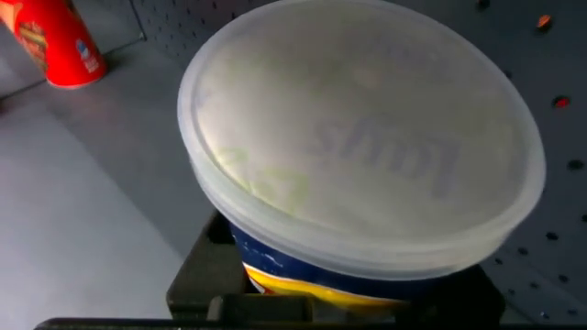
Operator: What's nearer the camera in this picture, the surface at [165, 83] or the surface at [59, 161]?
Robot: the surface at [59, 161]
Operator: What's the distance to the surface at [125, 155] from the camera position?
Robot: 29.8 cm
Operator: How much distance separates the camera from the surface at [99, 148]?
Robot: 30.1 cm
